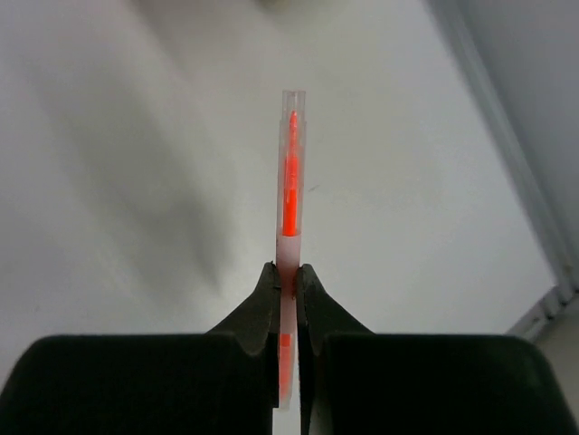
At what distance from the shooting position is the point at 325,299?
104 millimetres

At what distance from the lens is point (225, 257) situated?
31.2cm

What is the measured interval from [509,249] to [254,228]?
30.2 cm

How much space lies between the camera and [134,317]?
290mm

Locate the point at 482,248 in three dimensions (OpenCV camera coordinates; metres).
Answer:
(0.211, 0.030, 0.399)

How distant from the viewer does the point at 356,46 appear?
13.63 inches

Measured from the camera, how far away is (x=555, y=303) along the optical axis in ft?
1.479

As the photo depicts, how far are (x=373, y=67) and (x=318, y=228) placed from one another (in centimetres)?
17.0

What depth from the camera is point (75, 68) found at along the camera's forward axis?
0.897ft

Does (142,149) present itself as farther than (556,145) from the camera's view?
No

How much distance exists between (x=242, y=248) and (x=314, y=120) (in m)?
0.136

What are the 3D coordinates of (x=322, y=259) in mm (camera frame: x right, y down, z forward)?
(25, 36, 340)

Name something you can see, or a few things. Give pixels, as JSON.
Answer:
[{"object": "held red pen", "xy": [289, 181]}]

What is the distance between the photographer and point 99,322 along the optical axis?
0.926ft

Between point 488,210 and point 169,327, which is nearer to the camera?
point 169,327

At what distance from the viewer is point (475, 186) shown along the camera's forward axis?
39.4cm

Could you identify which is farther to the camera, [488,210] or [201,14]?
[488,210]

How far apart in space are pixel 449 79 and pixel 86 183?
14.48 inches
